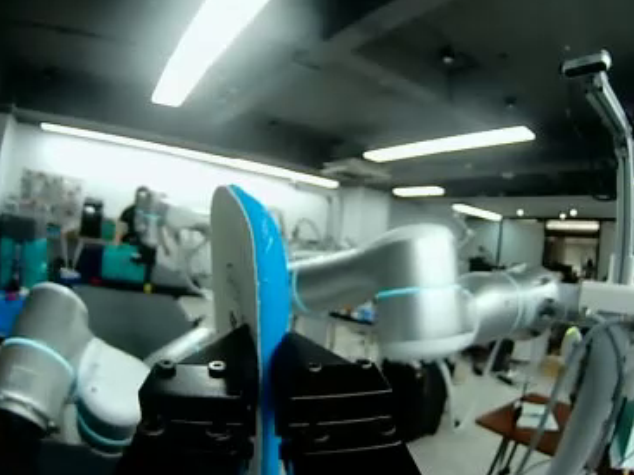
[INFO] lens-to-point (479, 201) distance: 5.35 m
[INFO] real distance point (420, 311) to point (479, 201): 5.49 m
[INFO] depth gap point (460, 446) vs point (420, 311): 1.66 m
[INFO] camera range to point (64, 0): 2.02 m
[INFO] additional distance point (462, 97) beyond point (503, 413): 2.33 m
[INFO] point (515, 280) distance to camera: 0.61 m
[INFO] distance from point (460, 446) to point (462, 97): 3.22 m
